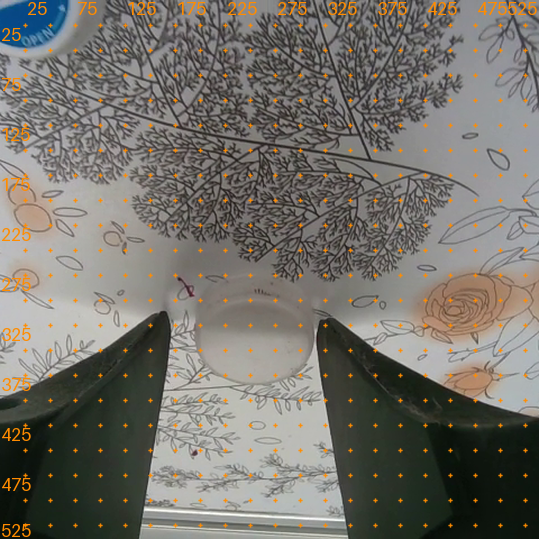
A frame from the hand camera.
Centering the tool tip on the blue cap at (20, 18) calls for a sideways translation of five centimetres left.
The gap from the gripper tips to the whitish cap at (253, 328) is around one centimetre.
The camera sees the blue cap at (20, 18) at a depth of nine centimetres.
